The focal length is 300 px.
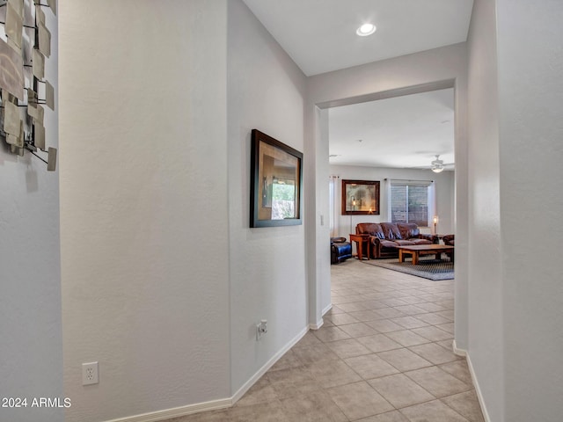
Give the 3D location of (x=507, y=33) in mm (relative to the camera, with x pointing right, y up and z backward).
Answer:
(997, 783, -1342)

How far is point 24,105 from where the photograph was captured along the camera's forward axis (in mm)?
729

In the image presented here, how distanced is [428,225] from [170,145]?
9.70m

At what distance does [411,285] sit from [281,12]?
4.60 m

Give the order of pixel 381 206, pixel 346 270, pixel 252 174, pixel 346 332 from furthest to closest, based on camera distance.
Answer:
1. pixel 381 206
2. pixel 346 270
3. pixel 346 332
4. pixel 252 174

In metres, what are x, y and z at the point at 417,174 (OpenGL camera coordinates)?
(4.34, 1.17, -9.70)

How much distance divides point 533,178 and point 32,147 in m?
1.77

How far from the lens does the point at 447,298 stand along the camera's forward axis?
435 cm

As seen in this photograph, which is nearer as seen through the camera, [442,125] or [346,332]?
[346,332]

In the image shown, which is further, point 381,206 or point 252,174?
point 381,206

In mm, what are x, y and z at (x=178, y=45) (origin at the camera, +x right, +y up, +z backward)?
(-614, 986, -1806)

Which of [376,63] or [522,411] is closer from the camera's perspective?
[522,411]

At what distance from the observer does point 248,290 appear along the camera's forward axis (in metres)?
2.08

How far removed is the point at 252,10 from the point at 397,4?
1.02 meters

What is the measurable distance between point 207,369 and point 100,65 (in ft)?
6.05

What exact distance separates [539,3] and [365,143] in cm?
489

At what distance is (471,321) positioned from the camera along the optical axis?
2.28 m

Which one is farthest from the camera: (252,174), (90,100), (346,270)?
(346,270)

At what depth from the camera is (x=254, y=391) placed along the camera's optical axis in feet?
6.66

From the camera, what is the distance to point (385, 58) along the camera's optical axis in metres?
2.82

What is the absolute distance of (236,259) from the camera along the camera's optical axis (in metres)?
1.96

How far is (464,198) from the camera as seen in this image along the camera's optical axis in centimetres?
251

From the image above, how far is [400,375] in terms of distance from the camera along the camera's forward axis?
2.25 meters
